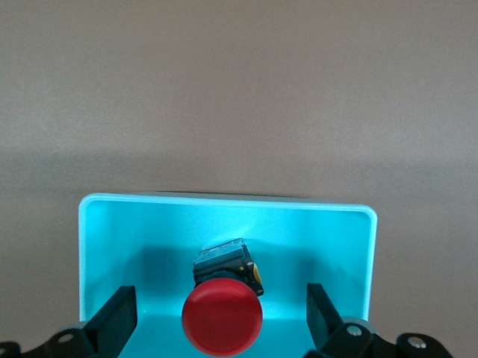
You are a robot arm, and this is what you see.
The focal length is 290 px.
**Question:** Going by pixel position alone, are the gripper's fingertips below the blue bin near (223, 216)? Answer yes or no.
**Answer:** Yes.

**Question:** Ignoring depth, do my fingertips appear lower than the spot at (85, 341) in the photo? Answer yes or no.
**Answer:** No.

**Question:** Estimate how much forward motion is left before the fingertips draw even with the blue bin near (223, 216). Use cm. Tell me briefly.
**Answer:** Something like 4.9 cm.

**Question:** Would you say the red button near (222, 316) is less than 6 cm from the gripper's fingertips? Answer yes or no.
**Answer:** Yes.

